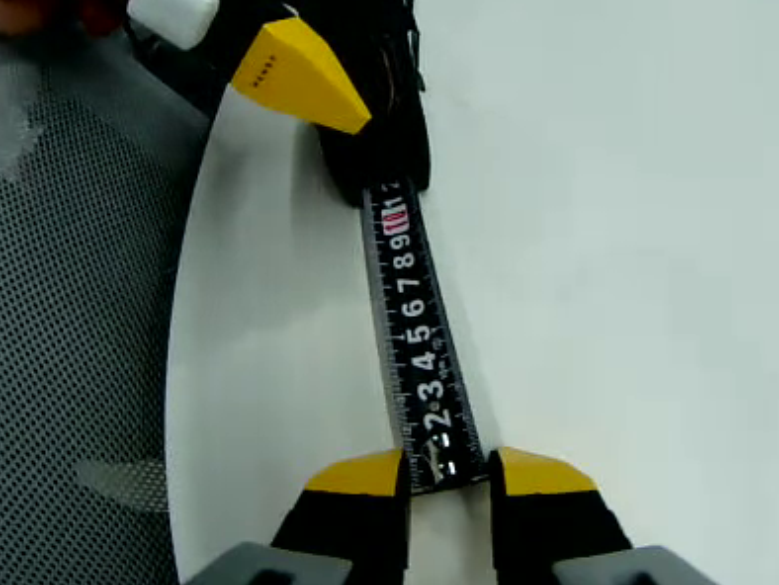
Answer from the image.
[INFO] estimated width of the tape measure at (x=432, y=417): 0.024 m
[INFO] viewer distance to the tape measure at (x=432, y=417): 0.120 m
